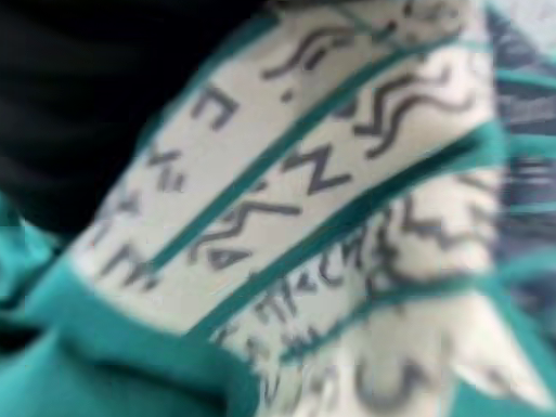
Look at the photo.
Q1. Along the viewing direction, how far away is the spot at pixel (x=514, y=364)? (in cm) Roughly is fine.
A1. 4

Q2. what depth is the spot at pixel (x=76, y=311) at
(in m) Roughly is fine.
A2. 0.06

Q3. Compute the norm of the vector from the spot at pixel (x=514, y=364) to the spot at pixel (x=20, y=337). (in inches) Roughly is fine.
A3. 3

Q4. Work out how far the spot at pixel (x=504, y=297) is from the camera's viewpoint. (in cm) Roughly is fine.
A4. 4

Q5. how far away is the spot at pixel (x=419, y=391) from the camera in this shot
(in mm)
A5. 58

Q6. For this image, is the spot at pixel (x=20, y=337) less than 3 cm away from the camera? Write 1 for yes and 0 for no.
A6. 0

